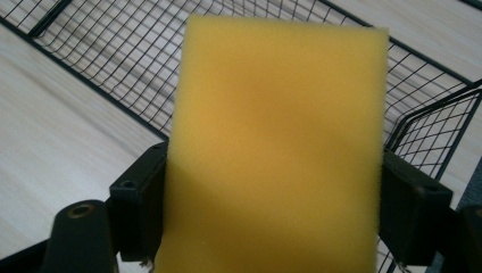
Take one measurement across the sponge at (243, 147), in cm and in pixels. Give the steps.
Actual size ≈ 6.0 cm
Edge pixels: (169, 143), (380, 157)
Apparent size = √((380 - 169)² + (157 - 143)²) = 211 px
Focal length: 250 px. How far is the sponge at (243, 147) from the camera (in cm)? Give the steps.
Distance from the camera = focal length · actual size / apparent size = 250 · 6.0 / 211 = 7.1 cm
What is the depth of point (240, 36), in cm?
7.1
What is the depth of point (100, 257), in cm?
4.6
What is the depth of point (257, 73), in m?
0.070
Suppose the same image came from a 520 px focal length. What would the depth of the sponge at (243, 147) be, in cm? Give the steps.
Distance from the camera = focal length · actual size / apparent size = 520 · 6.0 / 211 = 14.8 cm
